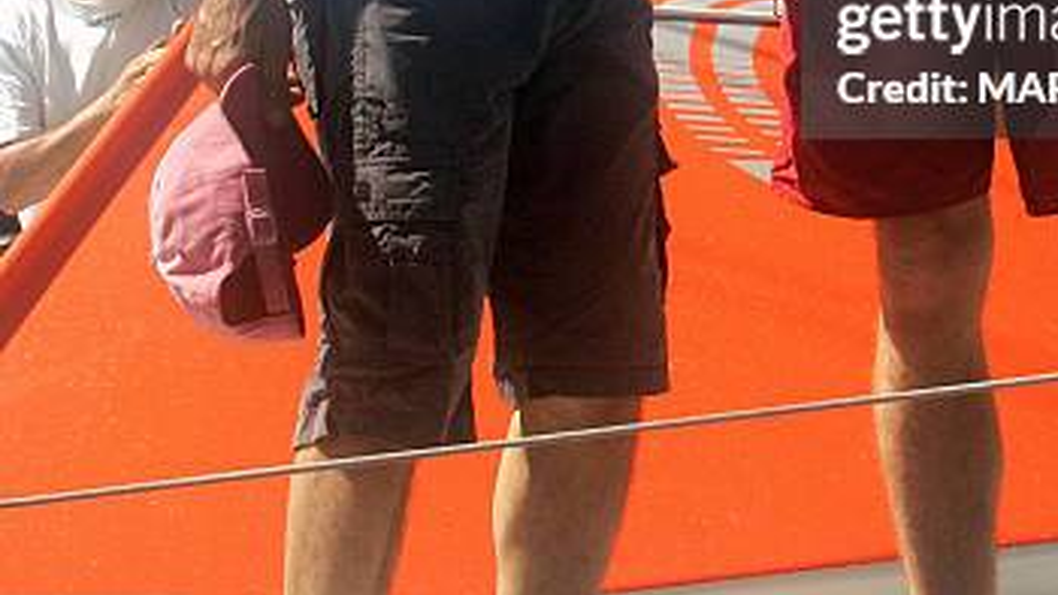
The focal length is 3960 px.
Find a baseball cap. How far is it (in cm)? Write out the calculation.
Pixel: (237, 212)
Edge pixels: (237, 336), (240, 67)
Size in pixels = √((240 − 237)² + (336 − 67)²) = 269 px
Real size ≈ 19.8 cm
Distance from the camera = focal length × real size ÷ size in pixels = 3960 × 19.8 ÷ 269 = 291.5 cm
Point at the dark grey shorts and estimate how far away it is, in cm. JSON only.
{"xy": [485, 188], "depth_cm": 295.9}
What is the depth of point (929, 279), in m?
3.178
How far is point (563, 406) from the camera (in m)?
3.032
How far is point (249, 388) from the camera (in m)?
3.343
